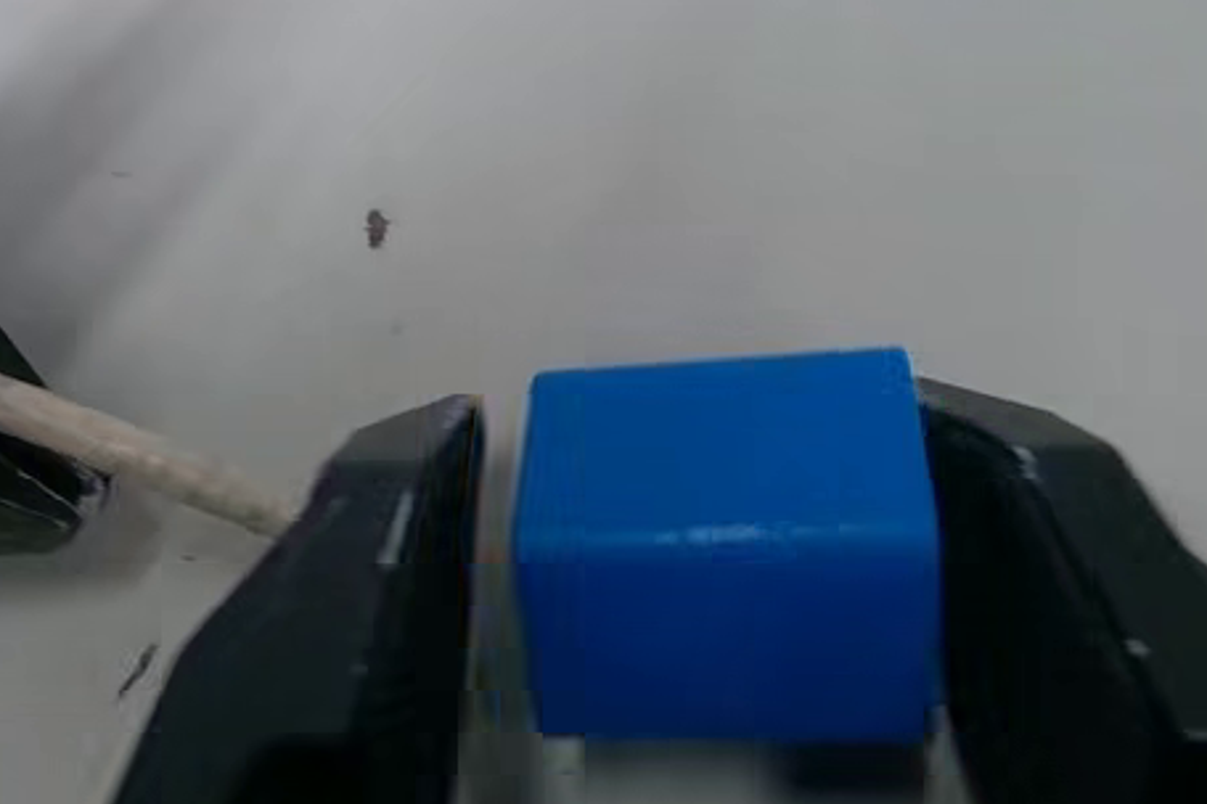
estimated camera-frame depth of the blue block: 7.5 centimeters
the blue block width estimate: 3.1 centimeters
